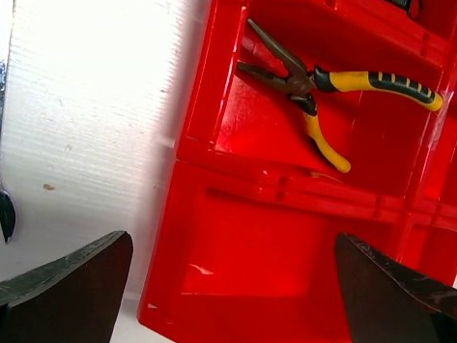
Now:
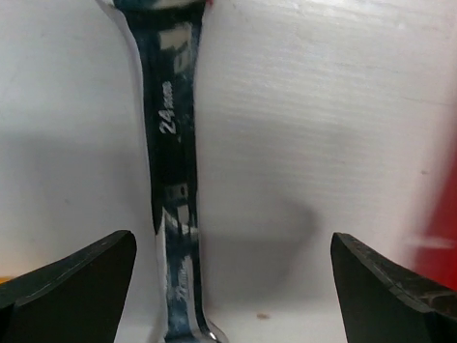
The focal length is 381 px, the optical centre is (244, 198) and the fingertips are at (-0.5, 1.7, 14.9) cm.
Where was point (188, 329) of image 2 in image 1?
out of view
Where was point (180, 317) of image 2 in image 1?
out of view
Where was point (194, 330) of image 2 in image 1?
out of view
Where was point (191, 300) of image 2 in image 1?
out of view
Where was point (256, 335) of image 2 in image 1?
[41, 204]
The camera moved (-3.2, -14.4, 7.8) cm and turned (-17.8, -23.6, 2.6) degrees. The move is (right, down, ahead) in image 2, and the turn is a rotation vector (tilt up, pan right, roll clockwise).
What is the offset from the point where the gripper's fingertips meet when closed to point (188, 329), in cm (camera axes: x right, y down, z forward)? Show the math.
Same point in image 1: out of view, so can't triangulate
Depth by eye ≈ 17.6 cm
Right of the camera = (x − centre x) × depth / focal length = (188 − 244) × 17.6 / 381 = -2.6 cm
Down from the camera = (y − centre y) × depth / focal length = (329 − 198) × 17.6 / 381 = 6.1 cm
Offset = (right, down, depth) − fingertips = (-2.6, 6.1, 17.6) − (-0.5, 1.7, 14.9) = (-2.1, 4.4, 2.7) cm
Is that point where the fingertips would close? no
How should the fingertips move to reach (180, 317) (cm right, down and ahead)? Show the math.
Same point in image 1: out of view, so can't triangulate
Depth by eye ≈ 17.3 cm
Right of the camera = (x − centre x) × depth / focal length = (180 − 244) × 17.3 / 381 = -2.9 cm
Down from the camera = (y − centre y) × depth / focal length = (317 − 198) × 17.3 / 381 = 5.4 cm
Offset = (right, down, depth) − fingertips = (-2.9, 5.4, 17.3) − (-0.5, 1.7, 14.9) = (-2.4, 3.7, 2.4) cm
Is that point where the fingertips would close? no
